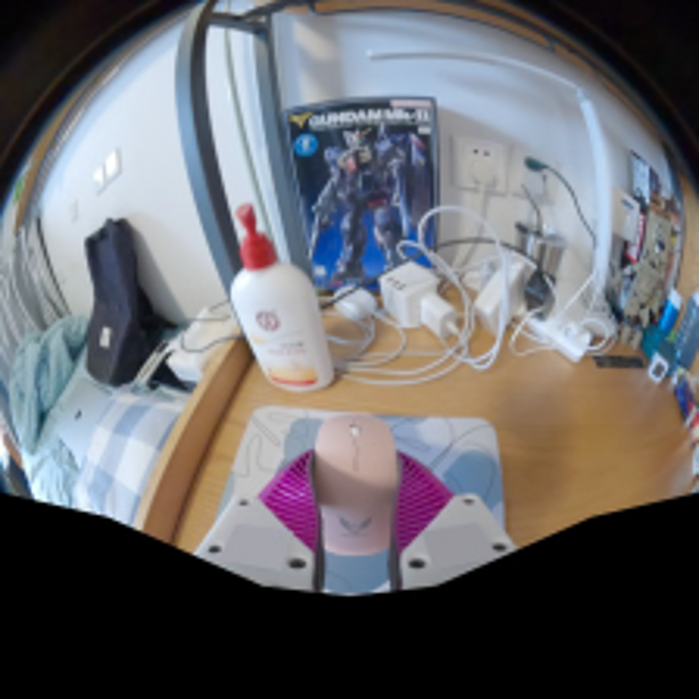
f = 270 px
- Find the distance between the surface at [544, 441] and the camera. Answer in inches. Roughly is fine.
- 9 in
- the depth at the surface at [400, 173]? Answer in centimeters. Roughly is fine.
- 29 cm
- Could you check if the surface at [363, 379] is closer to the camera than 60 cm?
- Yes
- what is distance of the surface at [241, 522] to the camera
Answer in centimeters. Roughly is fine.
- 8 cm
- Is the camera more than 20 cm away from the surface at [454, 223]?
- Yes
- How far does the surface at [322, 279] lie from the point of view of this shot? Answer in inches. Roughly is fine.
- 17 in
